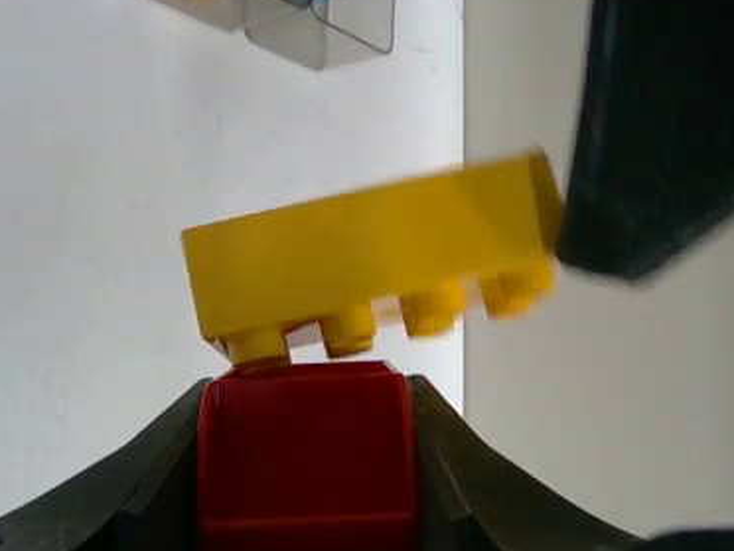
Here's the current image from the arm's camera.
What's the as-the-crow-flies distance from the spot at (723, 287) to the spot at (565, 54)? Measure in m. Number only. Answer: 0.221
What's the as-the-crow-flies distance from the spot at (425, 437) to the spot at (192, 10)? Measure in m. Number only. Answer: 0.399
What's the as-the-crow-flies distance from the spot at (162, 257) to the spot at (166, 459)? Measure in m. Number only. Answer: 0.349
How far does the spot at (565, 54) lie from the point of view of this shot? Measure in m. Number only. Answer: 0.631
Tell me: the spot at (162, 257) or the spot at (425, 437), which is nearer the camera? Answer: spot at (425, 437)
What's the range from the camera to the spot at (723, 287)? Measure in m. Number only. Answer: 0.549
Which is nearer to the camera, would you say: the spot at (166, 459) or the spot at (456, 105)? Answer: spot at (166, 459)
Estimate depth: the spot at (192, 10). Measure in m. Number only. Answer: 0.452
